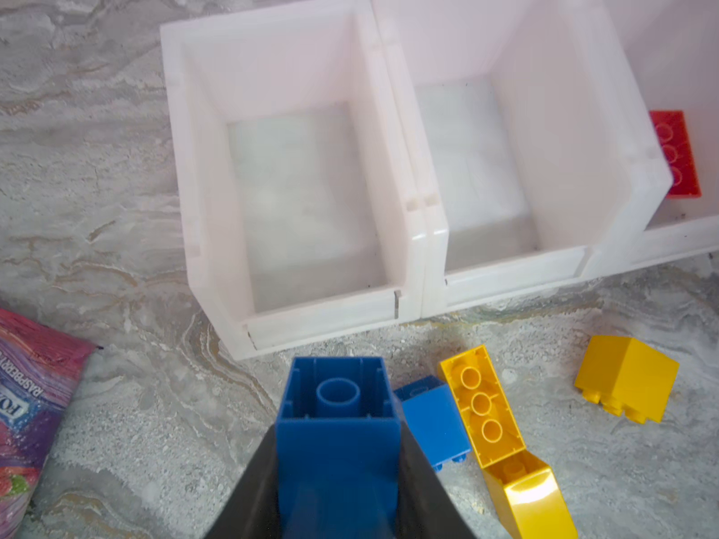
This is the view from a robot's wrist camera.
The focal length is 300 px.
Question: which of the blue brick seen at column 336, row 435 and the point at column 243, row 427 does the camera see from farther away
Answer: The point at column 243, row 427

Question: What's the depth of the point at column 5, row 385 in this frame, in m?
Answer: Approx. 0.170 m

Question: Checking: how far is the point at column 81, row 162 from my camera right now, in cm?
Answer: Approx. 22.3 cm

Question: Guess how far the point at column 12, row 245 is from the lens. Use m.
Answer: Approx. 0.210 m

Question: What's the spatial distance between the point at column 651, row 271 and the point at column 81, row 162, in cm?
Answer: Approx. 45.2 cm

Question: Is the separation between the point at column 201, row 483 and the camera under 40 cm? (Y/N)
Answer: Y

